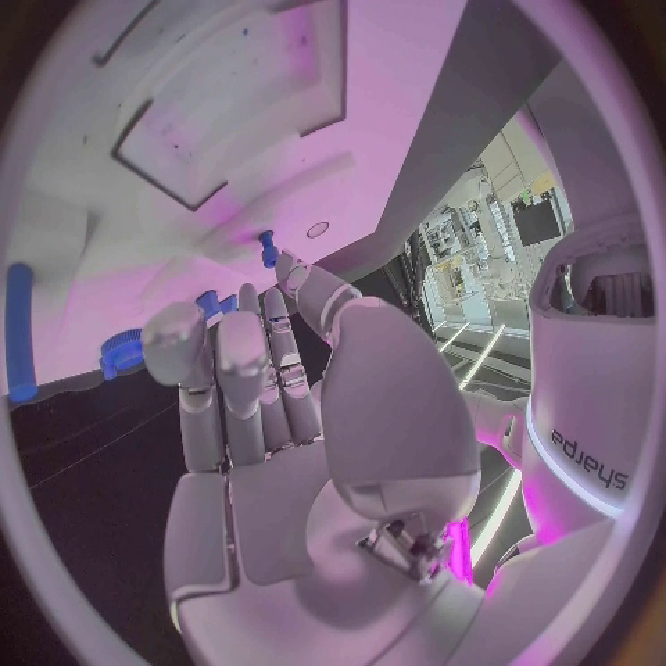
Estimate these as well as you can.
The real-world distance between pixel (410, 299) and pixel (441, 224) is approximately 130.0 in.
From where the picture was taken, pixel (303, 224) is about 5.6 in away.
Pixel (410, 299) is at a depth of 26.8 in.
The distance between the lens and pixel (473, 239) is 99.5 in.
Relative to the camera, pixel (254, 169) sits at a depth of 2.8 in.
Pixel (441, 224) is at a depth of 115.2 in.
